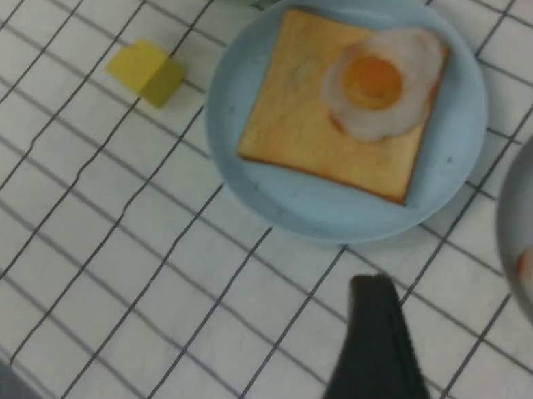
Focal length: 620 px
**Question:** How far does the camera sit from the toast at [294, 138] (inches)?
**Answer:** The toast at [294, 138] sits about 16.4 in away.

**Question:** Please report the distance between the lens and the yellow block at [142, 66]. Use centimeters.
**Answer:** The depth is 44.4 cm.

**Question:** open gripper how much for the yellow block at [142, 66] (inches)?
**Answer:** Close to 1.9 in.

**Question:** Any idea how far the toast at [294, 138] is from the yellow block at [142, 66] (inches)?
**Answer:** Straight line: 4.8 in.

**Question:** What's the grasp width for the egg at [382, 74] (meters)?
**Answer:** Somewhere near 0.082 m.

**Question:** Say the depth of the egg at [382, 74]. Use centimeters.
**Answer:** Estimated at 40.6 cm.

